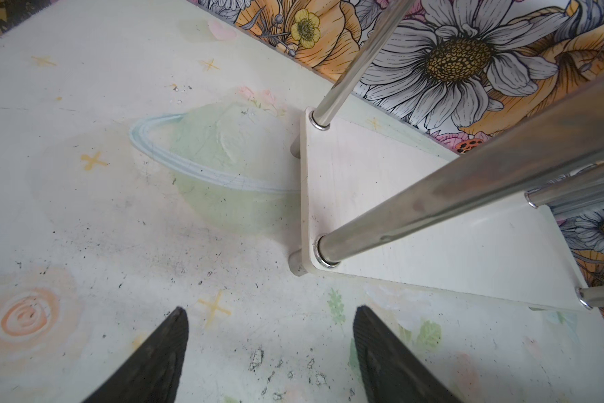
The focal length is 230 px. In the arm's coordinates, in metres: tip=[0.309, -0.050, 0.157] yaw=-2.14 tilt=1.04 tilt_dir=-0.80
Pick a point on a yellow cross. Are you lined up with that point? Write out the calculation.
Yellow cross: at (85, 157)
Going straight down, the gripper lands at: (213, 331)
Error right in the image ≈ -0.148 m
Error up in the image ≈ 0.145 m
Image right, in the arm's axes = (cos(yaw), sin(yaw)) = (cos(-2.14), sin(-2.14)) = (-0.539, -0.842)
Image up, in the arm's axes = (-sin(yaw), cos(yaw)) = (0.842, -0.539)
Move = error right × image right + error up × image up = -0.148 × (-0.539, -0.842) + 0.145 × (0.842, -0.539) = (0.202, 0.046) m
New position = tip + move = (0.309, -0.050) + (0.202, 0.046) = (0.511, -0.004) m
Length of the move = √(0.202² + 0.046²) = 0.207 m
Lined up (within 0.02 m)? 0.207 ≥ 0.02, so no
